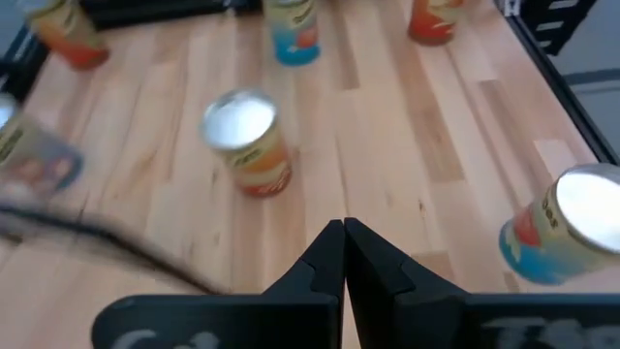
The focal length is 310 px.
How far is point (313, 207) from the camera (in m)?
0.332
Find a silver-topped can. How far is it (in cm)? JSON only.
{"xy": [42, 161], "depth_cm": 33.8}
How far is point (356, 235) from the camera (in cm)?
9.0
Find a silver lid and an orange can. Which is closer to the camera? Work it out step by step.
Silver lid: pixel (239, 116), depth: about 27.7 cm
Orange can: pixel (436, 15), depth: about 39.9 cm
Depths: 27.7 < 39.9
Closer to the camera: silver lid
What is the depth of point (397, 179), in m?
0.340
